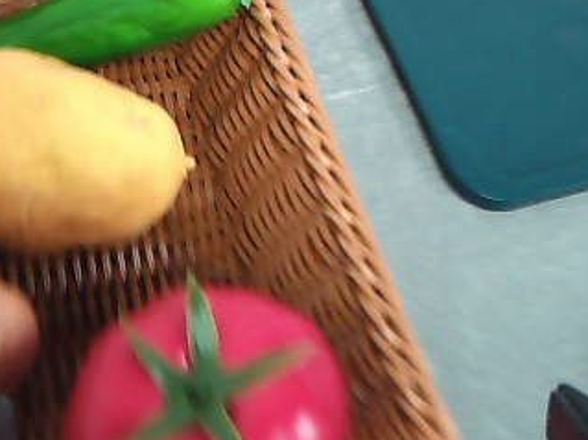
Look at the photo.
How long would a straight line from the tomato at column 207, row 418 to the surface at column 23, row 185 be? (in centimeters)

9.6 centimeters

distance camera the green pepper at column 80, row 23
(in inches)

11.9 inches

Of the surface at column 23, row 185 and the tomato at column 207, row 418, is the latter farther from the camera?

nope

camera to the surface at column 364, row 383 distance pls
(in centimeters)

26.5 centimeters

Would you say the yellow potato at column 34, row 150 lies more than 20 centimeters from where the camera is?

yep

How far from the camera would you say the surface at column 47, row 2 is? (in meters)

0.312 meters

